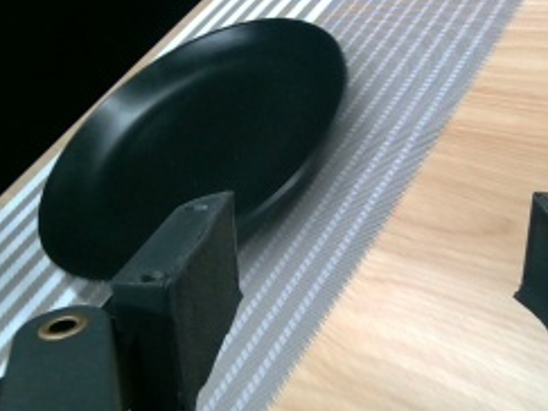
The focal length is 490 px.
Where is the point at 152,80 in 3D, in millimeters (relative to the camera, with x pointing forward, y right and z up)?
(381, -89, 94)

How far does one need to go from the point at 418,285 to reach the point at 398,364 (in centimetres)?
3.4

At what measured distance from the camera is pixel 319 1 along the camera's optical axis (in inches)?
15.35

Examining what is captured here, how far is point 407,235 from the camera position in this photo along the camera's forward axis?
0.219 metres

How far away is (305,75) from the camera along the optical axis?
1.019 feet

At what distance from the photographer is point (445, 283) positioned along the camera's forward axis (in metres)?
0.196

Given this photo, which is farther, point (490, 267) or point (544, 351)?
point (490, 267)

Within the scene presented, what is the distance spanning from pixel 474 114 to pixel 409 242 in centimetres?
8.2

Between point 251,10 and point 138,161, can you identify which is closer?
point 138,161

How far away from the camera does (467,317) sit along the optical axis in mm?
183

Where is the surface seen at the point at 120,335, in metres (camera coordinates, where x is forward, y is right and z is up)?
(0.073, -0.021, -0.018)

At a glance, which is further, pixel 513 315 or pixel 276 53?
pixel 276 53

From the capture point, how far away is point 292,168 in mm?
262

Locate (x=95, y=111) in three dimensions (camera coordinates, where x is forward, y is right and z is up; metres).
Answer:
(0.376, -0.127, 0.068)

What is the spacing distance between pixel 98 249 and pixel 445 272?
0.643 ft

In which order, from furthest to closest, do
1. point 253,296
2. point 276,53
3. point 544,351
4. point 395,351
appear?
point 276,53 → point 253,296 → point 395,351 → point 544,351

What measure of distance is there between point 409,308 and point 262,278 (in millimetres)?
77

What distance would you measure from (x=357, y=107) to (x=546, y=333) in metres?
0.169

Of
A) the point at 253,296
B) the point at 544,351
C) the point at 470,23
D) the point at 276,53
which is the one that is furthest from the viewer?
the point at 276,53

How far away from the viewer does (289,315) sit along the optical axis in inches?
8.80

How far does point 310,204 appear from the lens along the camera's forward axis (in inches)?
10.22

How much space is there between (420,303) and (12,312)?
25.5 centimetres

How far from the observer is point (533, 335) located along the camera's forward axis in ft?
0.549
